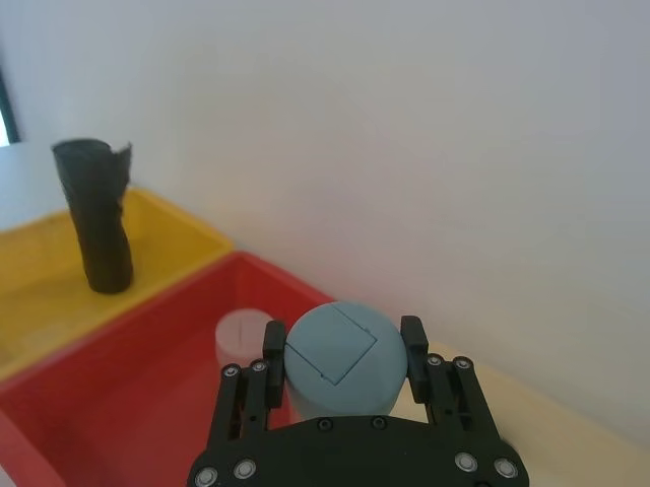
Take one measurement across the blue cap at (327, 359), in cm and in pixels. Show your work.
True size ≈ 4.6 cm
Edge pixels: (284, 361), (406, 356)
Size in the image = √((406 − 284)² + (361 − 356)²) = 122 px
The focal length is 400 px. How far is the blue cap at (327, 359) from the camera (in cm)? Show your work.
Depth = focal length × true size ÷ size in the image = 400 × 4.6 ÷ 122 = 15.1 cm
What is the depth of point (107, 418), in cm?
32.0
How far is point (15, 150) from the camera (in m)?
0.65
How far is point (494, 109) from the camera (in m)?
0.31
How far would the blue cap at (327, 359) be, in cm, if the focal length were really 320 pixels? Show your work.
Depth = focal length × true size ÷ size in the image = 320 × 4.6 ÷ 122 = 12.1 cm
